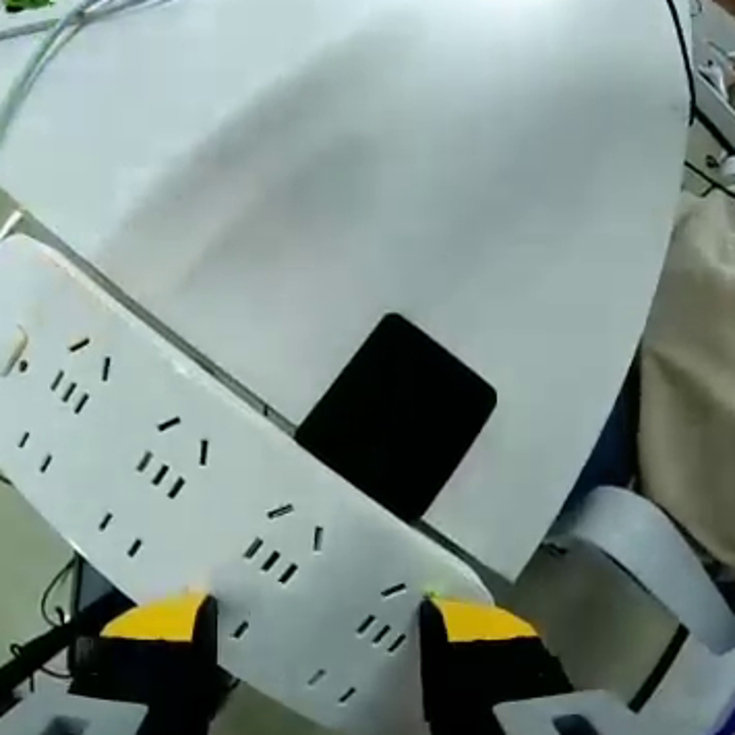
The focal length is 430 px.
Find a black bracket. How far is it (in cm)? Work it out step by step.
Position in the image: (396, 410)
Edge pixels: (341, 372), (458, 461)
Apparent span = sqrt((458 - 341)^2 + (461 - 372)^2) = 147 px
Real span: about 4.9 cm
Depth = focal length * real span / apparent span = 430 * 4.9 / 147 = 14.3 cm
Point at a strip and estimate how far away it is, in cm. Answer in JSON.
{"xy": [162, 473], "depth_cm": 12.4}
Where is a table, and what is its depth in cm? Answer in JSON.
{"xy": [406, 131], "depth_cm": 15.8}
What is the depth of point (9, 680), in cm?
38.9
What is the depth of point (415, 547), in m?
0.122
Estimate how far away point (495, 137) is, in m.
0.161
